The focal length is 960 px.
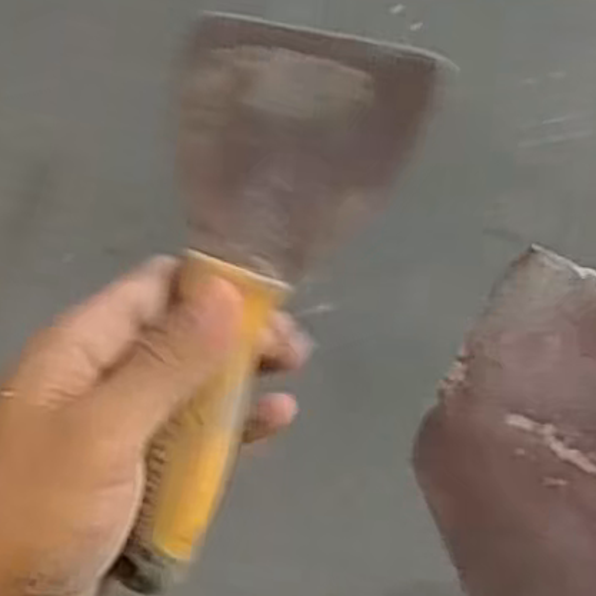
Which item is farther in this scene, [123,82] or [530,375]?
[123,82]

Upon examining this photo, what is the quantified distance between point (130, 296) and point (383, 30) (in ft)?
0.424

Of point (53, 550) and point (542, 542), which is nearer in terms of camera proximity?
point (53, 550)

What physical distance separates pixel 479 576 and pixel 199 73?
19.3cm

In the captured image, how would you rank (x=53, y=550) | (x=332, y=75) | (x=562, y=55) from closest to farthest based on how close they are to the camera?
(x=53, y=550)
(x=332, y=75)
(x=562, y=55)

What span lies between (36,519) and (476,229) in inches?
7.57

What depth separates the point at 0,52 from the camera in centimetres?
35.0

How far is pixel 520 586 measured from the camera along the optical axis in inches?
12.71

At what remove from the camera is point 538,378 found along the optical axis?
0.306 metres

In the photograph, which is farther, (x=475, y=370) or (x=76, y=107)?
(x=76, y=107)

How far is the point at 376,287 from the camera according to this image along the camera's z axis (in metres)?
0.375

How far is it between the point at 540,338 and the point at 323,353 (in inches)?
4.19

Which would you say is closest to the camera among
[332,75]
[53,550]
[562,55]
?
[53,550]

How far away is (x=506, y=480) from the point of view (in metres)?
0.316

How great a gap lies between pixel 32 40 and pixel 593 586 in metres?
0.268

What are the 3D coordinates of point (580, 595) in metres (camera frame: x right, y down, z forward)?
(0.090, 0.094, 0.311)

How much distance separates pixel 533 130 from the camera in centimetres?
34.7

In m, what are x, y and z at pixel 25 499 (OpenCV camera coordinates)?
(-0.070, 0.052, 0.253)

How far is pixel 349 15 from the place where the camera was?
1.089 feet

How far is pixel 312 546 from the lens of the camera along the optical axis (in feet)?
1.370

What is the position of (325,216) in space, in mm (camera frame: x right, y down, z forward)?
(8, -24, 284)

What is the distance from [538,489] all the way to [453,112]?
135 mm

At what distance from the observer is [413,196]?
1.182 ft
